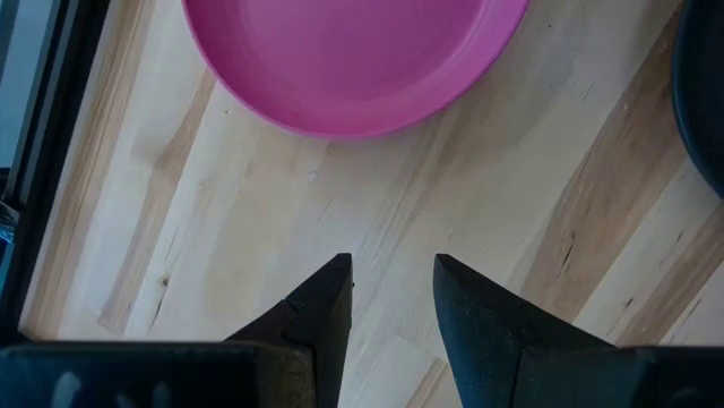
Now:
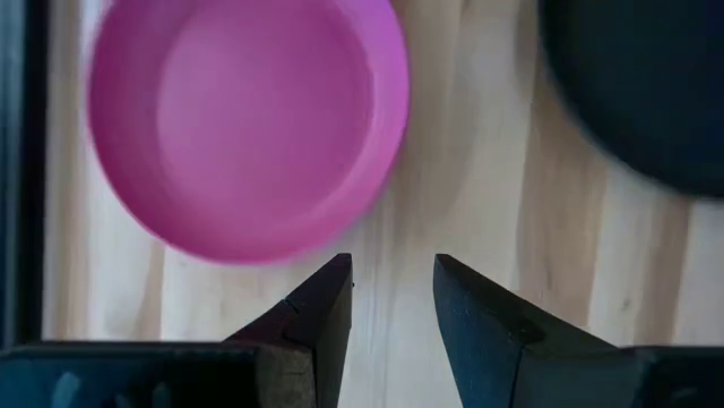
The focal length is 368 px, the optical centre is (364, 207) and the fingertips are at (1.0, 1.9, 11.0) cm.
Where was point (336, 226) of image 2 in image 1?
[390, 124]
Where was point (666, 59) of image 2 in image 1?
out of view
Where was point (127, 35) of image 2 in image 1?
out of view
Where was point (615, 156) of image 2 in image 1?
[693, 162]
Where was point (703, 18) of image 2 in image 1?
out of view
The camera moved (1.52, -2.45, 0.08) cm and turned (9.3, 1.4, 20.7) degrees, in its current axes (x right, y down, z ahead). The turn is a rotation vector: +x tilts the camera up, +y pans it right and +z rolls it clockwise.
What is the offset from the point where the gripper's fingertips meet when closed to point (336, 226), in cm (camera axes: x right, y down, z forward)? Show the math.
Match in image 1: (390, 124)
Lens distortion: small
With the camera's turn undone = (390, 124) rotated by (-9.3, -1.4, -20.7) degrees = (361, 182)
Parallax in y = 182 - 226 = -44 px
Pixels from centre = 182 - 207 = -25 px
Depth = (focal length × move down - pixels from centre × move ahead) / parallax = (368 × (-2.45) - (-25) × 0.08) / (-44) = (-901.6 - (-2)) / (-44) = -899.6 / (-44) = 20.4 cm
Right of the camera = (x - centre x) × depth / focal length = (336 - 364) × 20.4 / 368 = -1.6 cm
Down from the camera = (y - centre y) × depth / focal length = (226 - 207) × 20.4 / 368 = 1.1 cm
From the fingertips = (right, down, depth) - fingertips = (-1.6, 1.1, 20.4) - (1.0, 1.9, 11.0) = (-2.6, -0.8, 9.4) cm
If I closed now, would that point be between the fingertips? no
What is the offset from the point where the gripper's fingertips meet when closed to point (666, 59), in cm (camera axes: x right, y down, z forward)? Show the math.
Match in image 1: out of view, so can't triangulate
Depth by eye ≈ 18.6 cm
Right of the camera ≈ 15.5 cm
Down from the camera ≈ -7.6 cm
From the fingertips = (right, down, depth) - fingertips = (15.5, -7.6, 18.6) - (1.0, 1.9, 11.0) = (14.5, -9.5, 7.6) cm
If I closed now, would that point be between the fingertips? no
